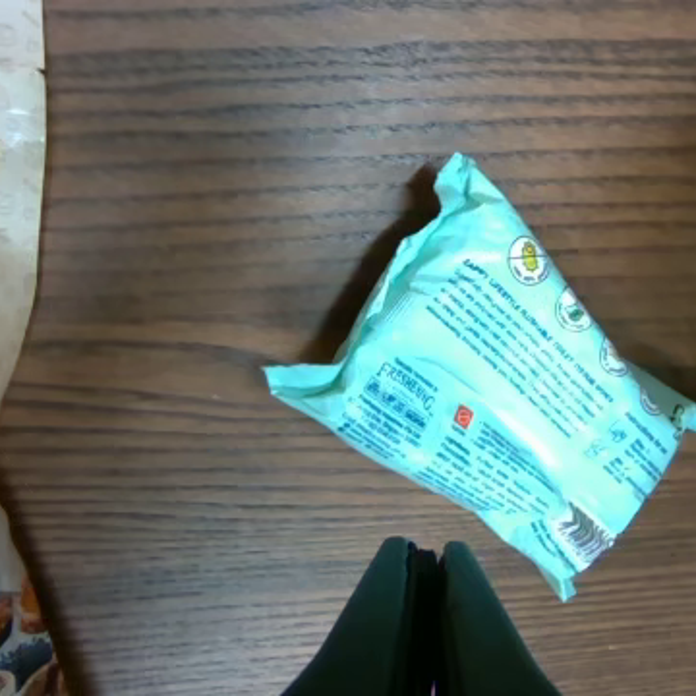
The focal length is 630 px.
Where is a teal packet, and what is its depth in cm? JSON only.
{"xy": [482, 389], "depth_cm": 17.1}
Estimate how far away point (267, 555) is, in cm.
18.8
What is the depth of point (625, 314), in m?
0.20
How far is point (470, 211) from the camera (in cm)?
15.8
